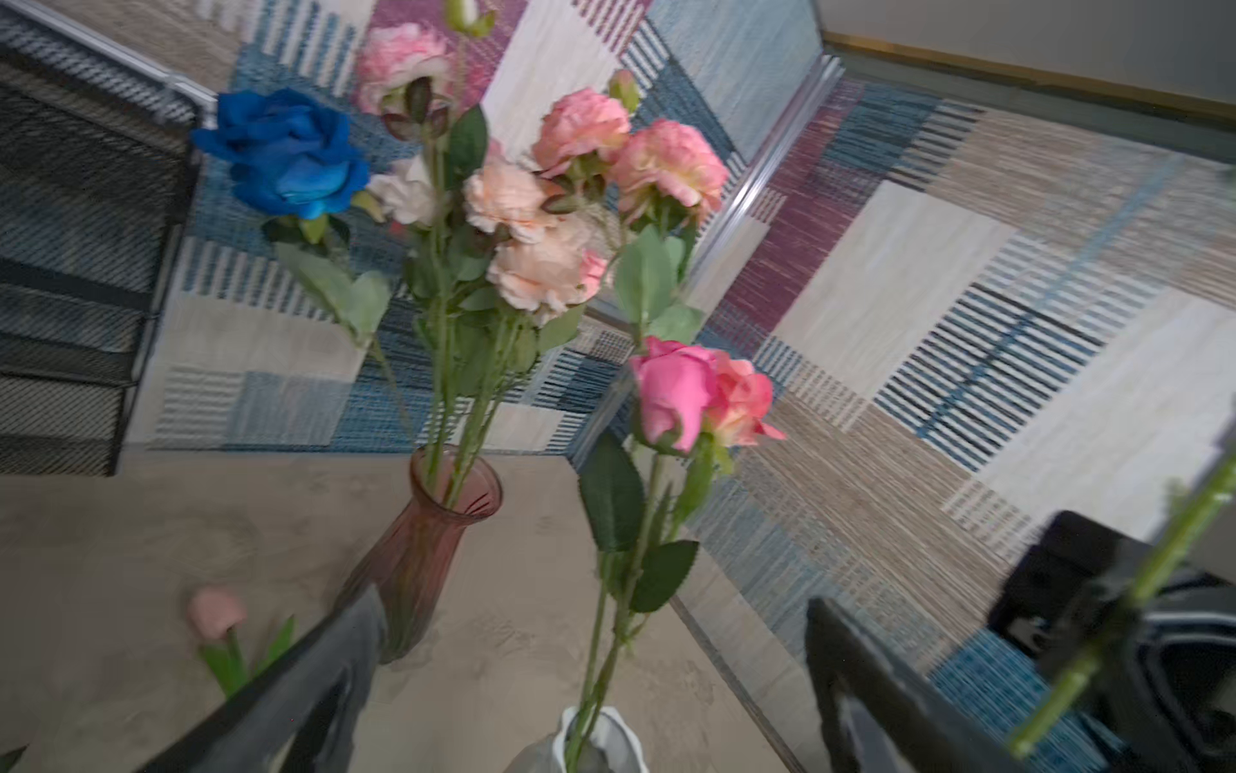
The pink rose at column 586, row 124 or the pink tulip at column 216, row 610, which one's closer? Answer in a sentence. In the comparison between the pink tulip at column 216, row 610 and the pink rose at column 586, row 124, the closer to the camera is the pink rose.
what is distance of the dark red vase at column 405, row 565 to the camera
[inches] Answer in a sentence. Looking through the camera, the dark red vase at column 405, row 565 is about 16.8 inches away.
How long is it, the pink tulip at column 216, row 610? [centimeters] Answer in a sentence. The longest visible dimension of the pink tulip at column 216, row 610 is 4.8 centimeters.
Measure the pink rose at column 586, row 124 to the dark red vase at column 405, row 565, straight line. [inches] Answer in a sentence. As the crow flies, the pink rose at column 586, row 124 to the dark red vase at column 405, row 565 is 15.8 inches.
